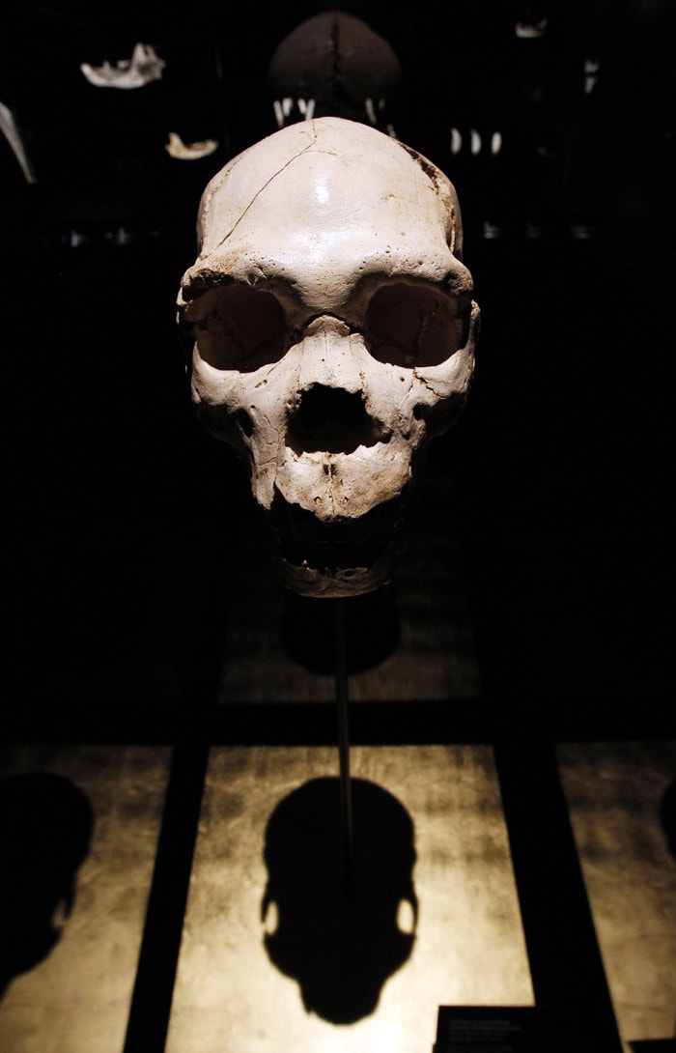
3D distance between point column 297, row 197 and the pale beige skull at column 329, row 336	6.3 centimeters
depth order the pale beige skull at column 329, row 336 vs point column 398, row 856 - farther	point column 398, row 856
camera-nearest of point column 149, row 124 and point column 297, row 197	point column 297, row 197
